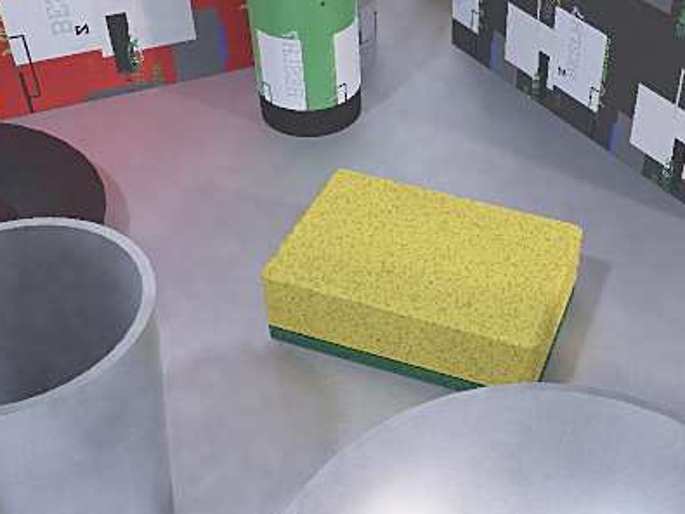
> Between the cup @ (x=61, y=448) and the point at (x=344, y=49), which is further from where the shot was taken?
That's the point at (x=344, y=49).
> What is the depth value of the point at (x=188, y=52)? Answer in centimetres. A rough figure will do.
Close to 49 centimetres.
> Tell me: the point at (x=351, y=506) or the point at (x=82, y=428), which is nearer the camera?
Closer: the point at (x=82, y=428)
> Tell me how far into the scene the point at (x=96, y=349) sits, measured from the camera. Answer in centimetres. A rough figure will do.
About 30 centimetres.
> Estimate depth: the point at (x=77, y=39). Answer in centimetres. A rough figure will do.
Roughly 47 centimetres.
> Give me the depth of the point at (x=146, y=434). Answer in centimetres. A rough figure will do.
I'd estimate 27 centimetres.
